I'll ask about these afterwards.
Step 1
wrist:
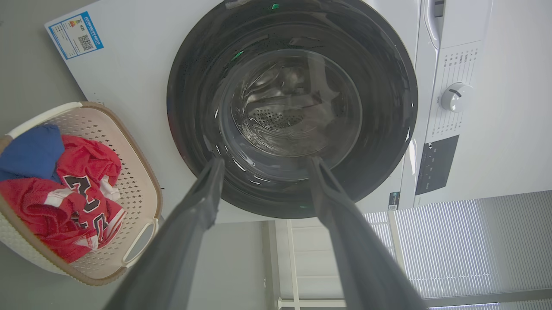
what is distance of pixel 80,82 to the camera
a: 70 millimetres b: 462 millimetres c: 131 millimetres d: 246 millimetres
b
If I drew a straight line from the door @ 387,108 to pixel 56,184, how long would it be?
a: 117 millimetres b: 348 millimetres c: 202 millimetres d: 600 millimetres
d
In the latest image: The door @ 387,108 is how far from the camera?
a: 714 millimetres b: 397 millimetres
b
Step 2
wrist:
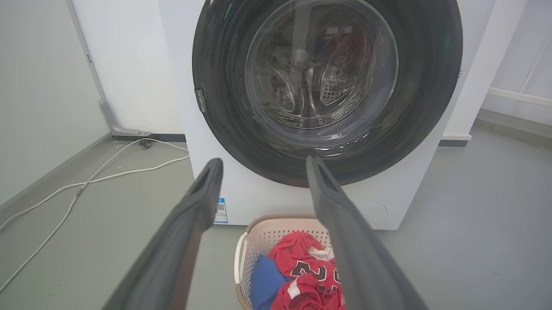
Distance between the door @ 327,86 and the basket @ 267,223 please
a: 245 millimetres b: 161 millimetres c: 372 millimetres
c
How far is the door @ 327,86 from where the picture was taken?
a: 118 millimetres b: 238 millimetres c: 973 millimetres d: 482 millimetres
d
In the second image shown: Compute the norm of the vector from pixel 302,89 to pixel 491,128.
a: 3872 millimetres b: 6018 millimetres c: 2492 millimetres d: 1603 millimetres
d
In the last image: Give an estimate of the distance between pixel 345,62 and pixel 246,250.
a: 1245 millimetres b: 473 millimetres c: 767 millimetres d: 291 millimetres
b
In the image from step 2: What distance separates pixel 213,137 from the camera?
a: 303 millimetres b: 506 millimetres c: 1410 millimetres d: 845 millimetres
b
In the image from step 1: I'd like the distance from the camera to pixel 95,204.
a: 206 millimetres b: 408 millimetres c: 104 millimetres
b
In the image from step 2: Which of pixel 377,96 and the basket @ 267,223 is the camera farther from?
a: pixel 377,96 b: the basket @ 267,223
b
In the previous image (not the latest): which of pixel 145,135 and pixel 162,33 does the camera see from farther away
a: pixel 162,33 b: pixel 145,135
b
